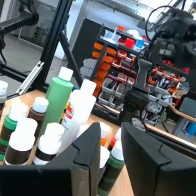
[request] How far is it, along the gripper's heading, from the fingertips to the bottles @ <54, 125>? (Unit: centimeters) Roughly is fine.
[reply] About 14 cm
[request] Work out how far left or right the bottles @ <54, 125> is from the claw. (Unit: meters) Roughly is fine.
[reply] Left by 0.07 m
